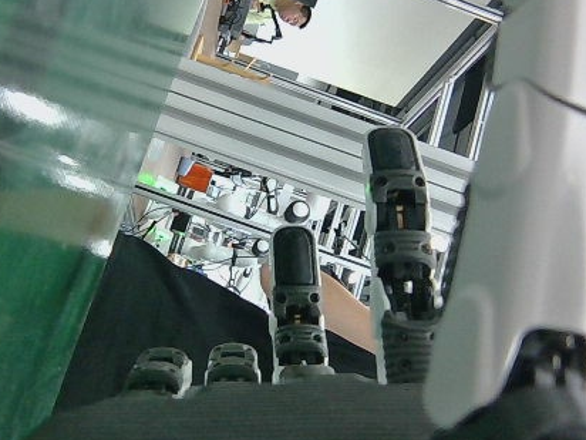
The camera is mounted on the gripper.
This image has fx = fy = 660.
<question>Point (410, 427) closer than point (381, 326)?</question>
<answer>yes</answer>
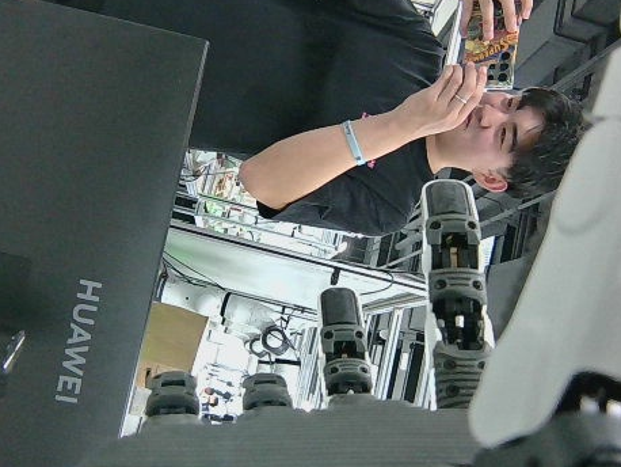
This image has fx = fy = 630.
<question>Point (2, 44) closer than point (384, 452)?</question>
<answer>no</answer>
